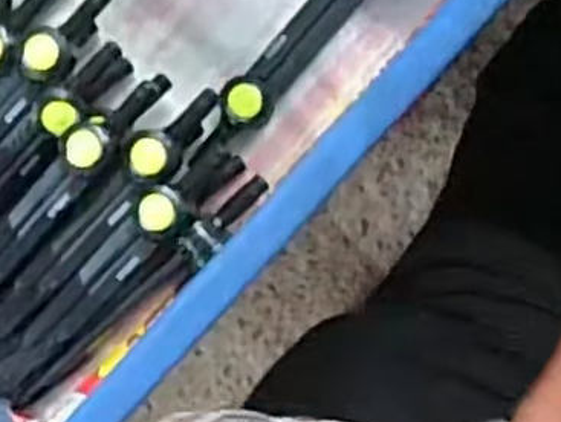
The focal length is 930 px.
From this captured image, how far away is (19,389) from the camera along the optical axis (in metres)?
0.364

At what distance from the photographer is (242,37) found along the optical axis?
375mm

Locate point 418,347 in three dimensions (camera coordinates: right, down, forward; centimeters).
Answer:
(5.3, 5.2, 36.5)

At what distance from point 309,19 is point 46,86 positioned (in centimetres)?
10.6

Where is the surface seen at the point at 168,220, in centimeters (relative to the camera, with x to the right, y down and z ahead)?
(-4.2, 0.4, 34.4)

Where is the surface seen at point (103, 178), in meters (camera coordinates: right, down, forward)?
(-0.067, -0.012, 0.349)

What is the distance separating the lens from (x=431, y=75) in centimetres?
29.2

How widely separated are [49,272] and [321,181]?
123mm

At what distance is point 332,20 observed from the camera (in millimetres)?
364

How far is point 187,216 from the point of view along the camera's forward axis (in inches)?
13.80

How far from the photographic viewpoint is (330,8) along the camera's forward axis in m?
0.363

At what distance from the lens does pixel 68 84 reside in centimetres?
35.2

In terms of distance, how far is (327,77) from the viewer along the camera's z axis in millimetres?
367

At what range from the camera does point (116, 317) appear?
1.170 ft

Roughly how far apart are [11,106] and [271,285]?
0.526 metres
